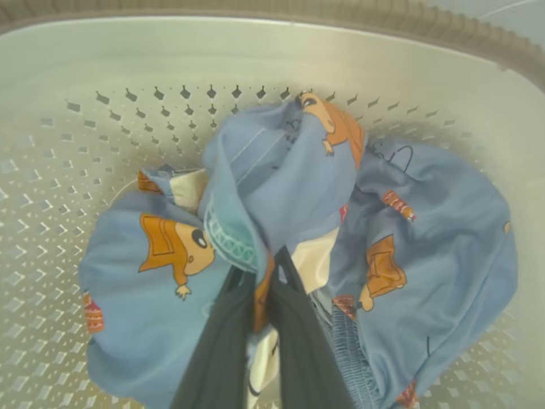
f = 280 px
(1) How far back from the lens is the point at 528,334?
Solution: About 153 millimetres.
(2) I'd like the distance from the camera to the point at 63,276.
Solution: About 145 millimetres.
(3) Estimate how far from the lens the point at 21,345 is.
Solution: About 121 millimetres.
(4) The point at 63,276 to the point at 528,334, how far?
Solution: About 256 millimetres.
